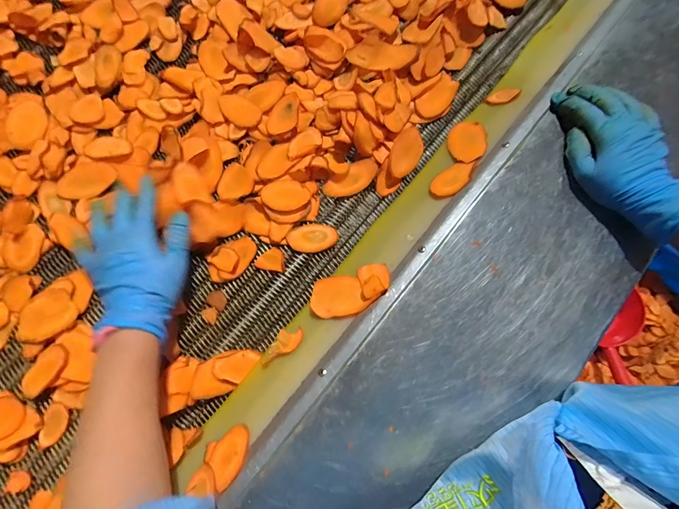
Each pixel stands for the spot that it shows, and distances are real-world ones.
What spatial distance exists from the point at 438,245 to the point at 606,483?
226 millimetres

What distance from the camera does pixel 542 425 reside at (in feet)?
0.752

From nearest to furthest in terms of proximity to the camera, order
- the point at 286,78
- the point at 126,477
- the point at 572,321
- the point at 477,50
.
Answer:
1. the point at 126,477
2. the point at 572,321
3. the point at 286,78
4. the point at 477,50

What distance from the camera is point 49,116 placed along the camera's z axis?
0.447 metres

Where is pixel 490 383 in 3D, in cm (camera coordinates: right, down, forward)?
(14.7, 12.5, 34.3)

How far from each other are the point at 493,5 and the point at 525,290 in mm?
422

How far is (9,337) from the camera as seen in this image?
38.8cm

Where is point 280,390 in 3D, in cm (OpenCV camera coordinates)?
(-5.9, 13.5, 34.9)

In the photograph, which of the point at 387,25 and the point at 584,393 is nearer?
the point at 584,393

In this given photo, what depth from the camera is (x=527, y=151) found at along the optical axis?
0.401 meters

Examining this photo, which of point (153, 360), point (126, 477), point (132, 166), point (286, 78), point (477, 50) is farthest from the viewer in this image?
point (477, 50)

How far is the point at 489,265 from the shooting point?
0.372 metres

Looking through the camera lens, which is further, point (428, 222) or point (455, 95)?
point (455, 95)

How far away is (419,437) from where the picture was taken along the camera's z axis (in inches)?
12.99

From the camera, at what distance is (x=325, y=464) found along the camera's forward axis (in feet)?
1.060

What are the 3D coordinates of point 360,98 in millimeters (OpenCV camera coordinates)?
(25, -188, 425)

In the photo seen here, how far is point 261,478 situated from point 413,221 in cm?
29.7

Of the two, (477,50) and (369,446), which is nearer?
(369,446)

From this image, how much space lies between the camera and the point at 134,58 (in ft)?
1.515

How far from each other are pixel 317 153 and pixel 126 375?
0.310m

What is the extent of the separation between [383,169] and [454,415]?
0.283 meters

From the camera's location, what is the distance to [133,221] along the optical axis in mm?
371

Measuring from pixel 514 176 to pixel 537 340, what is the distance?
179 millimetres
